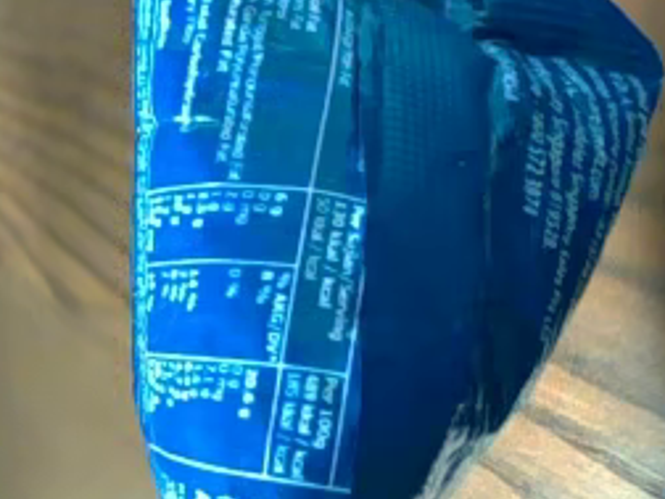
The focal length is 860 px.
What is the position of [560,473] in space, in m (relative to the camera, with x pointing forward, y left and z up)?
(0.138, -0.037, -0.036)

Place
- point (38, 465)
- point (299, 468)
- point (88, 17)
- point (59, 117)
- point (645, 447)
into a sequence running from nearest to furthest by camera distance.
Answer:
1. point (299, 468)
2. point (645, 447)
3. point (88, 17)
4. point (59, 117)
5. point (38, 465)

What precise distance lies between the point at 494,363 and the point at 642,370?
0.215 ft

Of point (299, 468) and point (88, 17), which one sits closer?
point (299, 468)

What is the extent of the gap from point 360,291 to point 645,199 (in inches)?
2.94

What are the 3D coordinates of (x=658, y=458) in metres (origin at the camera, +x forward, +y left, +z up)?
(0.125, -0.047, -0.030)

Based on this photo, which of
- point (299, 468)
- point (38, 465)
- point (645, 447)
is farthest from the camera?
point (38, 465)

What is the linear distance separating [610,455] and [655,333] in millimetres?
21

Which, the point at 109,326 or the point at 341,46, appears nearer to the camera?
the point at 341,46

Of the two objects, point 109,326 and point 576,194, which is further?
point 109,326

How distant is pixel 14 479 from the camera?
1.208ft

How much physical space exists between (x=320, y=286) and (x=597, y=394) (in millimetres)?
82

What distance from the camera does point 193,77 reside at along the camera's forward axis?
0.07 meters

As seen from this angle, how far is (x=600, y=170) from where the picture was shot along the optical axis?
0.07 meters

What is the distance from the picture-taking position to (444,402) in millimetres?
66

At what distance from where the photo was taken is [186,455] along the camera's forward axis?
65 mm

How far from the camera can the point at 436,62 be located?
0.07 m

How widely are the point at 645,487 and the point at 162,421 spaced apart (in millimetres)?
87

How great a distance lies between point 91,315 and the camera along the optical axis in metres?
0.28

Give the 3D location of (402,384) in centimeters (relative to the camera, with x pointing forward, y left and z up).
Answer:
(6.4, -0.5, -1.0)

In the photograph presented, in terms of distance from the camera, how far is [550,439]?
139mm

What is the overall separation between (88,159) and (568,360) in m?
0.19

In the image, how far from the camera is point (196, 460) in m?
0.06
